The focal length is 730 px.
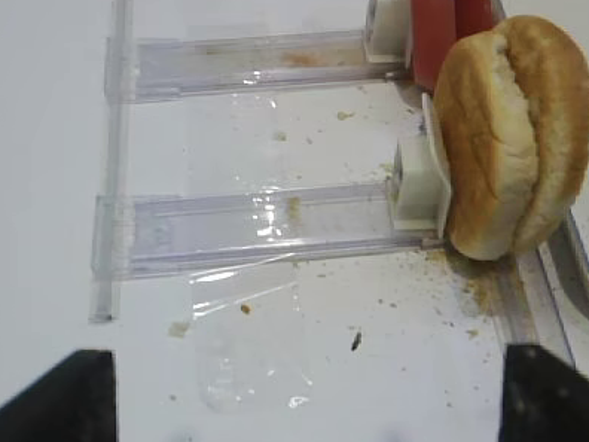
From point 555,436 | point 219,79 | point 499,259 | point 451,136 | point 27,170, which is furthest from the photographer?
point 219,79

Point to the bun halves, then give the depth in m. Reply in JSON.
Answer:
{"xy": [515, 137], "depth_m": 0.248}

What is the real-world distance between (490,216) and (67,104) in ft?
0.72

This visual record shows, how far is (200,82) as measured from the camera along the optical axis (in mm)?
375

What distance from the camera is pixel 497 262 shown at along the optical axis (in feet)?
1.03

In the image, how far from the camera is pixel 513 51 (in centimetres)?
26.8

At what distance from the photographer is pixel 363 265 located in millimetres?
314

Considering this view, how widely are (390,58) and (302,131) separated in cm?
6.0

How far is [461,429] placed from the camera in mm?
274

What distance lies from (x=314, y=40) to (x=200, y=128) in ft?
0.27

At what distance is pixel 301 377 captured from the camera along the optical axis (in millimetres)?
287

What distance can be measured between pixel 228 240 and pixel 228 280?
0.02m

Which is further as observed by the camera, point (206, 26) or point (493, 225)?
point (206, 26)

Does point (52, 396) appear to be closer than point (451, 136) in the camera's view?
Yes

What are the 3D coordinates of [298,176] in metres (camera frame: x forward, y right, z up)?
(0.341, 0.002, 0.021)

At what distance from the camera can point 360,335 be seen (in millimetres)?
296

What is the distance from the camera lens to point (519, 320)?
0.30 m

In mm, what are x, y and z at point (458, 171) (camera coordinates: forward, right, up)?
(284, 64, 19)
